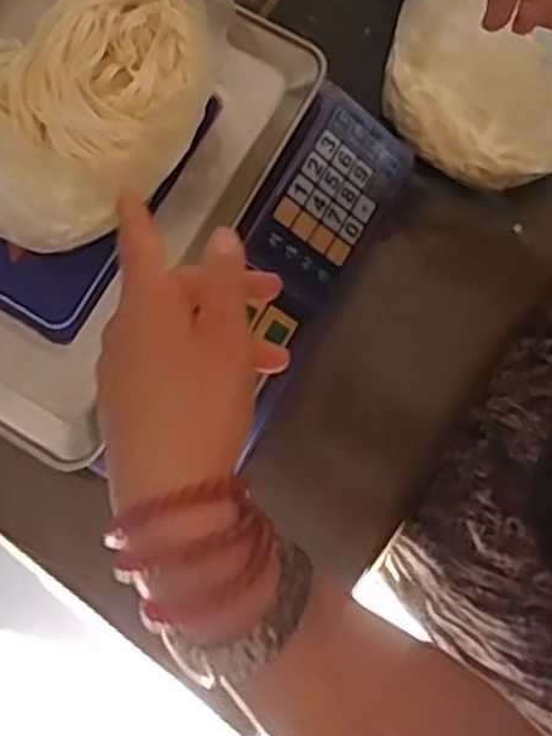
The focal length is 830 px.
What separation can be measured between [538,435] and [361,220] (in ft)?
0.807

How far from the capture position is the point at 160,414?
314 mm

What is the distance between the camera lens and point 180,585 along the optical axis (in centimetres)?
29.7

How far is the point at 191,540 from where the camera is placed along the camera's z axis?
298mm

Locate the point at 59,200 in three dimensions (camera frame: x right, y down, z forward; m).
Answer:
(-0.117, -0.092, 0.445)

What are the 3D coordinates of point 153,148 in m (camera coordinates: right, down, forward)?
(-0.073, -0.131, 0.478)

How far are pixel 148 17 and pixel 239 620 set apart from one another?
1.269 ft

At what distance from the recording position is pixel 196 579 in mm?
296

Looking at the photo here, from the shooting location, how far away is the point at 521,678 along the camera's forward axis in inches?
18.60

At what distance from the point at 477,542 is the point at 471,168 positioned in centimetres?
29.5

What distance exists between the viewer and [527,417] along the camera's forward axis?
1.518 ft

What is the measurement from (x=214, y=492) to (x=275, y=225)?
0.329 meters

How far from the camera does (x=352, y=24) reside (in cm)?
68.6

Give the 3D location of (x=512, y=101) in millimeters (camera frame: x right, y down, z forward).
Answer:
(190, -213, 624)

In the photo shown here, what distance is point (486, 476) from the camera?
0.484 metres

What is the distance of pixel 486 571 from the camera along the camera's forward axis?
48.7 centimetres
